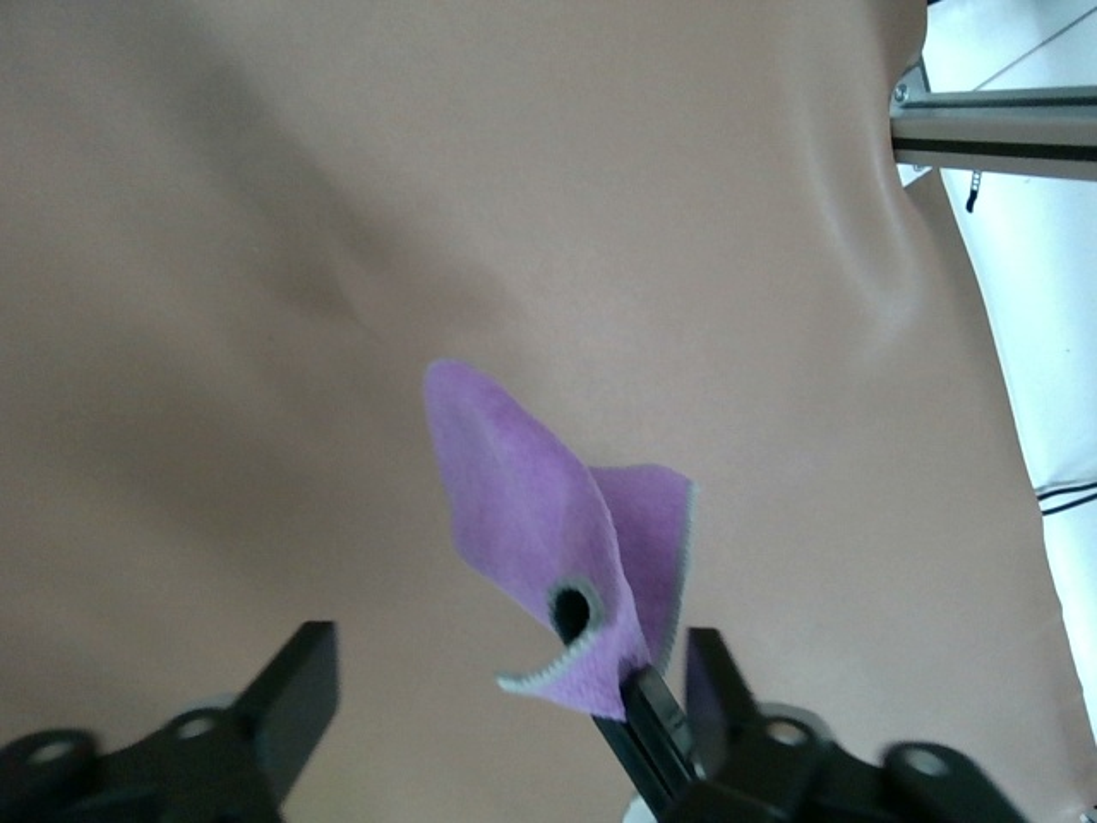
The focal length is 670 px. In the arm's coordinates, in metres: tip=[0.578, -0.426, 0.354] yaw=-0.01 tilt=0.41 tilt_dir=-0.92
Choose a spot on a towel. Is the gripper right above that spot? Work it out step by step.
Towel: pixel (580, 540)
Spot straight below the gripper: (457, 484)
Error right in the picture ~ 0.029 m
Error up in the picture ~ 0.010 m, after correcting for the viewing angle (in raw pixels, the point is below the landing spot)
Picture right, in the arm's axes = (cos(yaw), sin(yaw)) = (cos(-0.01), sin(-0.01)) = (1.000, -0.010)
Picture up, in the arm's axes = (-sin(yaw), cos(yaw)) = (0.010, 1.000)
Move = error right * picture right + error up * picture up = 0.029 * (1.000, -0.010) + 0.010 * (0.010, 1.000) = (0.029, 0.010) m
Goal = tip + move = (0.578, -0.426) + (0.029, 0.010) = (0.607, -0.416) m
Length of the move = sqrt(0.029**2 + 0.010**2) = 0.031 m
Lined up (within 0.02 m)? 0.031 >= 0.02, so no
